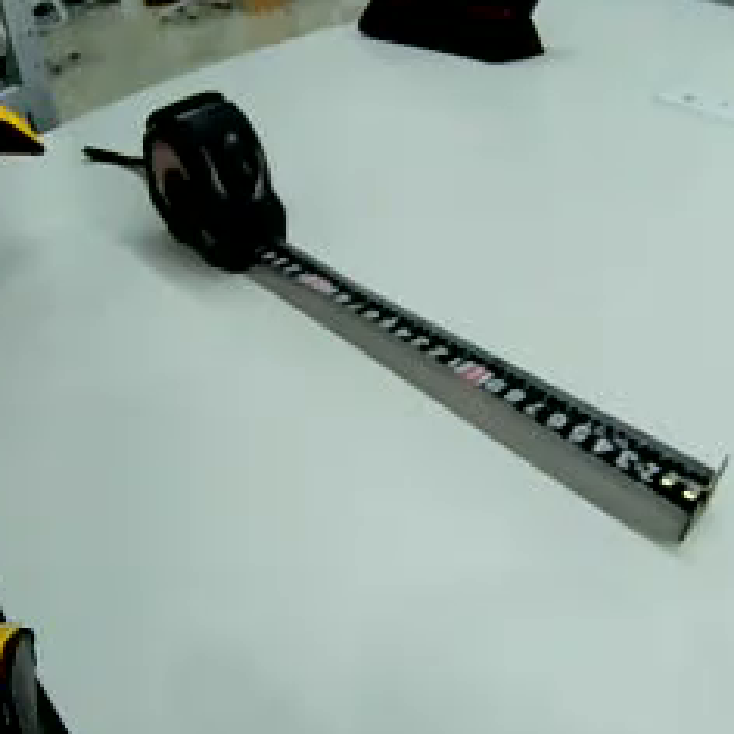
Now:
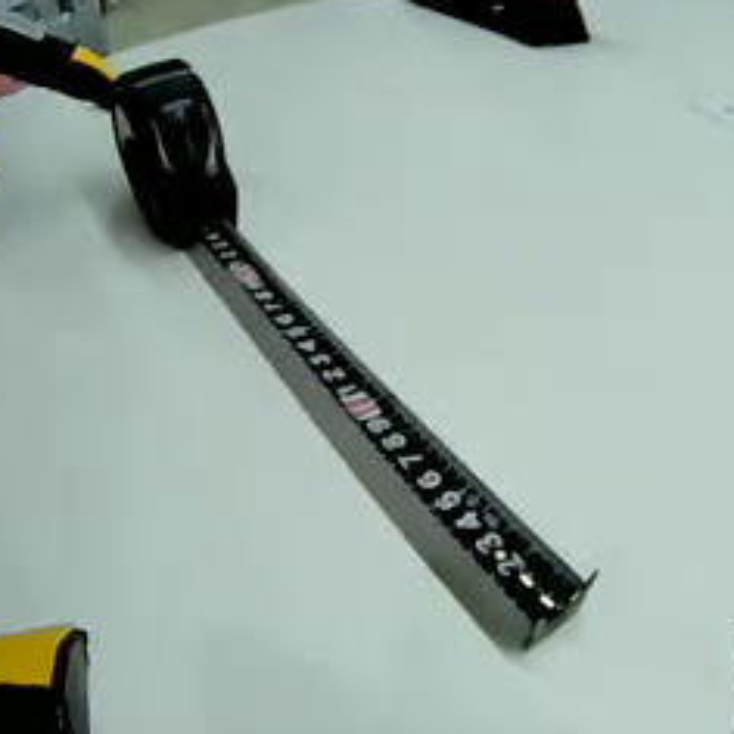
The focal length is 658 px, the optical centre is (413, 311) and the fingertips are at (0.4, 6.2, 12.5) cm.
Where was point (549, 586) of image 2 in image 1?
[690, 480]
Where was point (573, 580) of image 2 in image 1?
[706, 471]
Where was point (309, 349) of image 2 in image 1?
[406, 336]
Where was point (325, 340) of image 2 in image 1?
[416, 326]
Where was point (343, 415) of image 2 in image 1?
[462, 384]
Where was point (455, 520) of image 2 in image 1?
[593, 447]
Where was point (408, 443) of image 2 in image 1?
[528, 395]
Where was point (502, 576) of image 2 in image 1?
[648, 482]
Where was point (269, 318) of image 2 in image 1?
[356, 317]
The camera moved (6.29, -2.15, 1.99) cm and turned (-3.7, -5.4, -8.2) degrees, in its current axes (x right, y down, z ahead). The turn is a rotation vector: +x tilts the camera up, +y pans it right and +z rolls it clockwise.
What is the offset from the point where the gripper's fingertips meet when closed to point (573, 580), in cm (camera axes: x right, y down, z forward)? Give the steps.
In image 1: (706, 471)
Lens distortion: too large to triangulate
Depth by eye ≈ 17.7 cm
Right of the camera ≈ 4.7 cm
Down from the camera ≈ 7.8 cm
From the fingertips = (right, down, depth) - fingertips = (4.7, 7.8, 17.7) - (0.4, 6.2, 12.5) = (4.3, 1.6, 5.2) cm
Would closing now pinch that exact spot? no
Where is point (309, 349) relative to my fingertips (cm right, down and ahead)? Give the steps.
In image 1: (406, 336)
Lens distortion: small
Corrected for the turn = (406, 336) rotated by (3.7, 5.4, 8.2) degrees = (467, 297)
Disparity in x = 467 - 309 = 158 px
Pixels from centre = 467 - 413 = 54 px
Depth = (focal length × move right - pixels from centre × move ahead) / disparity = (658 × 6.29 - 54 × 1.99) / 158 = (4138.82 - 107.46) / 158 = 4031.36 / 158 = 25.5 cm
Right of the camera = (x - centre x) × depth / focal length = (309 - 413) × 25.5 / 658 = -4.0 cm
Down from the camera = (y - centre y) × depth / focal length = (349 - 311) × 25.5 / 658 = 1.5 cm
From the fingertips = (right, down, depth) - fingertips = (-4.0, 1.5, 25.5) - (0.4, 6.2, 12.5) = (-4.4, -4.7, 13.0) cm
Would closing now pinch that exact spot? no
